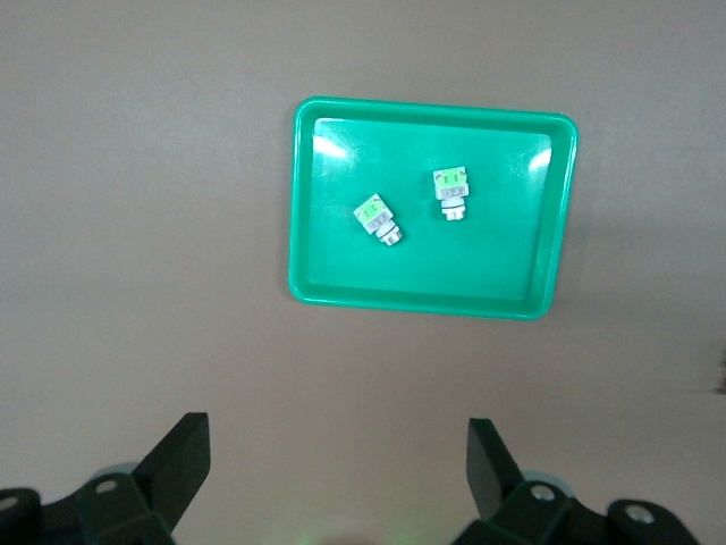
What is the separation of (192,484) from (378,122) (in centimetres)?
48.3

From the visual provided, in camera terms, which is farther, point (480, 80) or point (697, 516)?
point (697, 516)

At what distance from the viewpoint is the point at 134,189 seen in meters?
0.566

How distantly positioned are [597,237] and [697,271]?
0.143 metres

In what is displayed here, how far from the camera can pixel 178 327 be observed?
1.994ft

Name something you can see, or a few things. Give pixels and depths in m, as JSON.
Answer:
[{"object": "green tray", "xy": [309, 226], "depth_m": 0.571}]

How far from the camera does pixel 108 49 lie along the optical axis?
529 mm

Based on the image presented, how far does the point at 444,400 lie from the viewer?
2.039 feet

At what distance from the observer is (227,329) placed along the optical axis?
0.606 meters

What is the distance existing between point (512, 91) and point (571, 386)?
0.402m

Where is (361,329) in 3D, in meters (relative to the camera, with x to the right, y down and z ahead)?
(-0.007, 0.071, 0.601)

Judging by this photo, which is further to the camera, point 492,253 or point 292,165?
point 492,253

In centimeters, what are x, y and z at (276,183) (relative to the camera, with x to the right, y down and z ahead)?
(-11.5, -12.0, 56.1)

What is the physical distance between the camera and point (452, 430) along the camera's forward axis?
2.072ft

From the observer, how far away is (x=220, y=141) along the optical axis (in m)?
0.550

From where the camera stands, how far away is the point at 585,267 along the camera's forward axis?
0.575m

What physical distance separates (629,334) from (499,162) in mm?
295
